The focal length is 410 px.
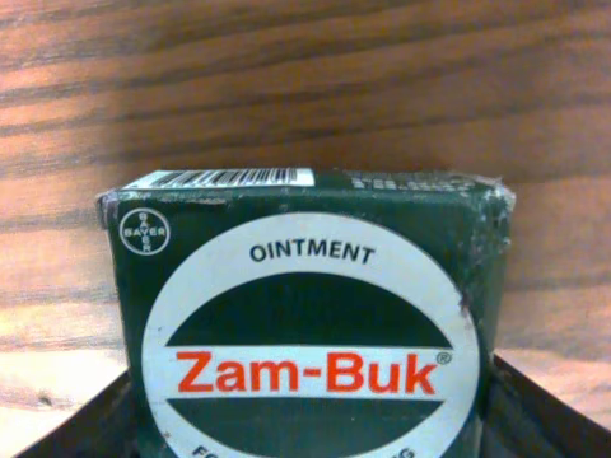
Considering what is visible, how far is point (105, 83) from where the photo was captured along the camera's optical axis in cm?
8.0

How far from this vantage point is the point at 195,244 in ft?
0.208

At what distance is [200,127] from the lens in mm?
83

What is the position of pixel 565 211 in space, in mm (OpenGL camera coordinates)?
(56, 4, -90)

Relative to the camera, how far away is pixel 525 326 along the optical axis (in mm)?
97

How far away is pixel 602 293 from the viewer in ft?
0.312

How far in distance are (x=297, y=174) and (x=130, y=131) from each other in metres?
0.036

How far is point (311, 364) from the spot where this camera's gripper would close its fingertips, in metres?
0.029

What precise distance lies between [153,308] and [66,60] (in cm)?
5.3

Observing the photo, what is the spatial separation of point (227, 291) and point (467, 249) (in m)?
0.038

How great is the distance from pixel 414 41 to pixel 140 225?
0.200 ft

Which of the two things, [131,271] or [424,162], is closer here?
[131,271]

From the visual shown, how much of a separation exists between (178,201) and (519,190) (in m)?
0.070

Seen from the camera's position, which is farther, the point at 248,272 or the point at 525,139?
the point at 525,139

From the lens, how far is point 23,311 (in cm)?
9.3

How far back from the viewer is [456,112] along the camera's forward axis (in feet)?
0.274

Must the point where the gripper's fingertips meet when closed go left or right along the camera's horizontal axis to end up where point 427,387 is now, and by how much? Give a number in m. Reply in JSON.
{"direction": "right", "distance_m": 0.023}

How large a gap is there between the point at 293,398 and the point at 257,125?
0.052 meters

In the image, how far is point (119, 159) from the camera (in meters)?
0.084

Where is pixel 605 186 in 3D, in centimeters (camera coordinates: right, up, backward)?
(6.4, 0.9, -8.8)

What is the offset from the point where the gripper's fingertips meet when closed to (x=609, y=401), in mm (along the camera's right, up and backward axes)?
(78, -8, -8)

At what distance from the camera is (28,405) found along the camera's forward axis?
0.100 m

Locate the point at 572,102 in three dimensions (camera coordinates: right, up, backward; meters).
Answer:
(0.054, 0.025, -0.083)
